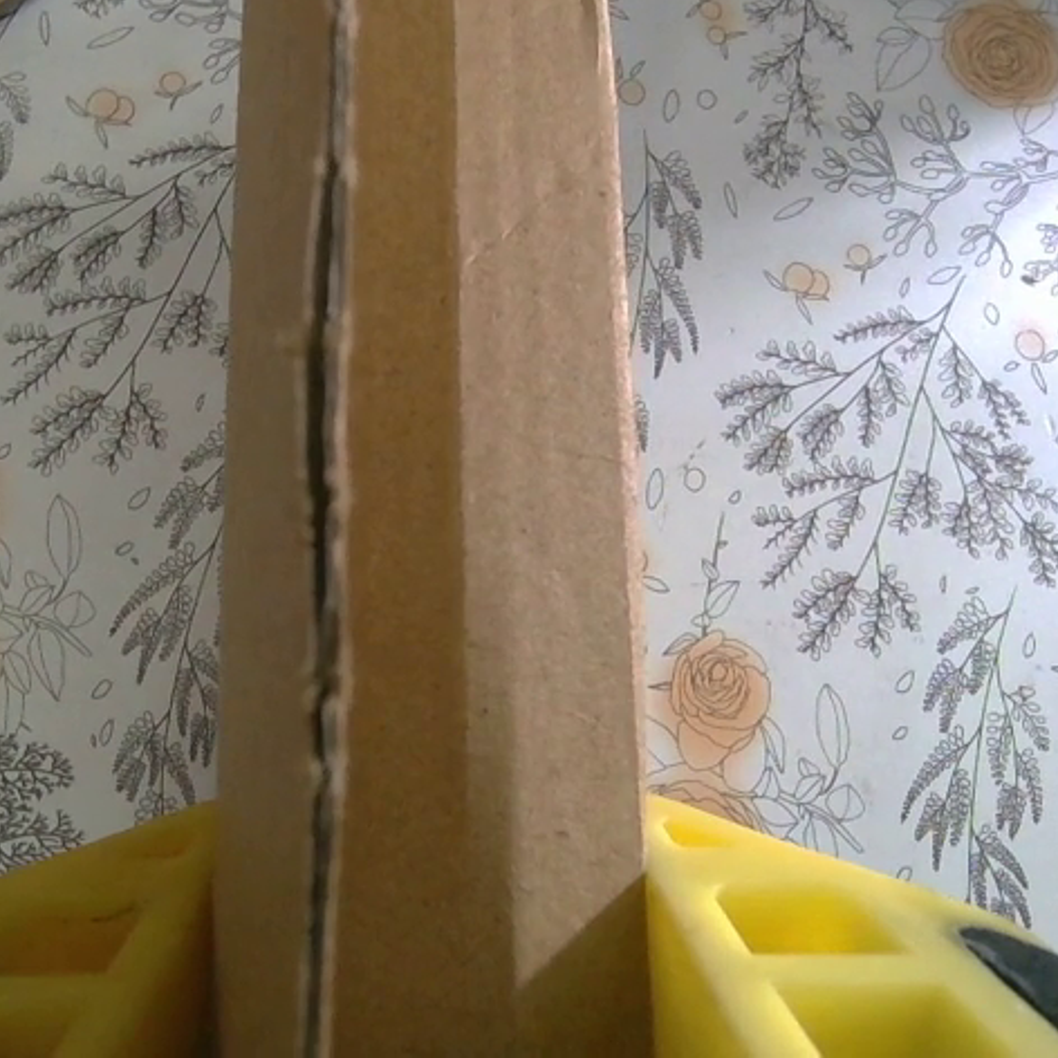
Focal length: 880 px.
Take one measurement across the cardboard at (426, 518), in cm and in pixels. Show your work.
True size ~ 3.7 cm
Endpoints: (226, 520), (633, 516)
Apparent size = sqrt((633 - 226)**2 + (520 - 516)**2) = 407 px
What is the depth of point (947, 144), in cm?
26.0
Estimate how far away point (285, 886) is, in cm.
6.8
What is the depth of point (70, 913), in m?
0.07
